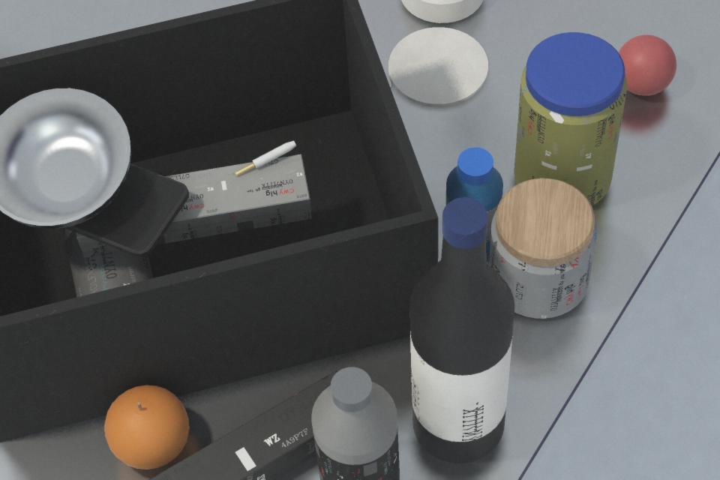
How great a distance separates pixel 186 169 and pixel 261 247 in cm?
11.5

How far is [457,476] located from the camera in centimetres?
121.9

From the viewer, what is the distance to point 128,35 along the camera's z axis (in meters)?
1.27

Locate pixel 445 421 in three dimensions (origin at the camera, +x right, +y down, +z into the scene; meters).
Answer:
(0.066, 0.140, 1.167)

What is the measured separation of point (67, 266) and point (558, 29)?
52.7cm

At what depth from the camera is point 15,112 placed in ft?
4.07

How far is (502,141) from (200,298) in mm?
381

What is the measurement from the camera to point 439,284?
3.446 ft

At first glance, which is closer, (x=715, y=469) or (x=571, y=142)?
(x=571, y=142)

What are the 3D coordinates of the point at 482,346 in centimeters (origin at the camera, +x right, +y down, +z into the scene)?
(8.7, 7.5, 107.1)

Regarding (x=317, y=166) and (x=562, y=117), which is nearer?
(x=562, y=117)

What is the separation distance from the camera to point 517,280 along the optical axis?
1251 mm

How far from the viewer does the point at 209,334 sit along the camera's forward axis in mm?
1202

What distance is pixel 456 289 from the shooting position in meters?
1.04

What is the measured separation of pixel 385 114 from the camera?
1226 millimetres

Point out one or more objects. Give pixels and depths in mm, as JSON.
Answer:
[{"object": "bottle", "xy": [460, 343], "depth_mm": 1067}, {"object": "jar", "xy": [571, 112], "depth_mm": 1237}]

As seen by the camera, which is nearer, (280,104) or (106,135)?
(106,135)

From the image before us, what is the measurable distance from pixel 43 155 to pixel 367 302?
0.978ft
